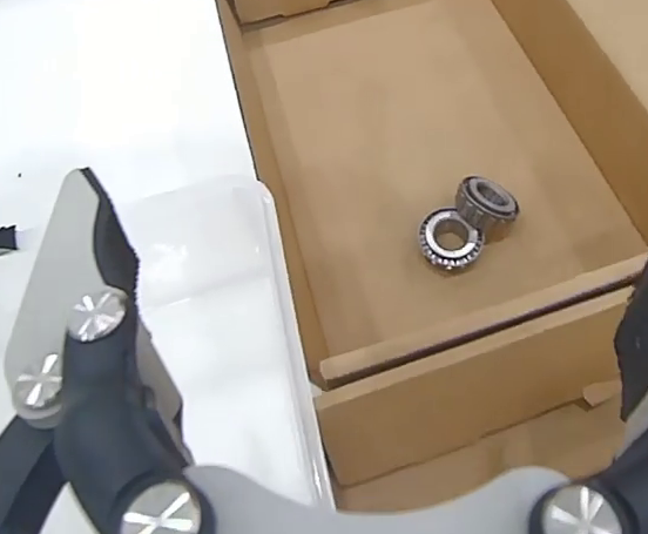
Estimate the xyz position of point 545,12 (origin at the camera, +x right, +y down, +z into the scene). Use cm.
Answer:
(14.5, -16.8, 33.8)

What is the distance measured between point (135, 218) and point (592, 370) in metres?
0.23

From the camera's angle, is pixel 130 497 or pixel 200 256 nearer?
pixel 130 497

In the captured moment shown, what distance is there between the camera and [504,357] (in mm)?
253

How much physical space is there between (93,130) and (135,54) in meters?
0.07

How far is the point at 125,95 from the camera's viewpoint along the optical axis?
420 mm

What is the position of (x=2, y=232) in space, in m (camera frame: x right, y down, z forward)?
(-0.144, -0.016, 0.268)

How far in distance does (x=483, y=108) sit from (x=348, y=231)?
5.02 inches

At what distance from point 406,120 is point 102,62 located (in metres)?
0.24

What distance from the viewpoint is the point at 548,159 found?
0.34 meters

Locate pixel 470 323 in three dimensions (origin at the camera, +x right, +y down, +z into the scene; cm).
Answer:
(6.3, 2.5, 25.3)

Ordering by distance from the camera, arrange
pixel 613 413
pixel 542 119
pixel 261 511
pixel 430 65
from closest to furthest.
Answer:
pixel 261 511 → pixel 613 413 → pixel 542 119 → pixel 430 65

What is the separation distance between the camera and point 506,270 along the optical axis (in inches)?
12.66

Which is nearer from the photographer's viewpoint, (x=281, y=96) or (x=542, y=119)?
(x=542, y=119)

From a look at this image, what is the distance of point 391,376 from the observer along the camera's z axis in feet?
0.82

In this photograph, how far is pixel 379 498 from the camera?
0.974ft

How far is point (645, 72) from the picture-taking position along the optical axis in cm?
28.2

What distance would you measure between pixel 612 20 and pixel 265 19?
0.26 metres

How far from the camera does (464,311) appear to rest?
0.32 m

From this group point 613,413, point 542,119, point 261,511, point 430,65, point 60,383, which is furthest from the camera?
point 430,65

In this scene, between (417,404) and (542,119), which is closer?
(417,404)

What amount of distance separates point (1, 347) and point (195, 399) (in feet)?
0.40

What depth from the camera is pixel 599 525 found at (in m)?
0.06
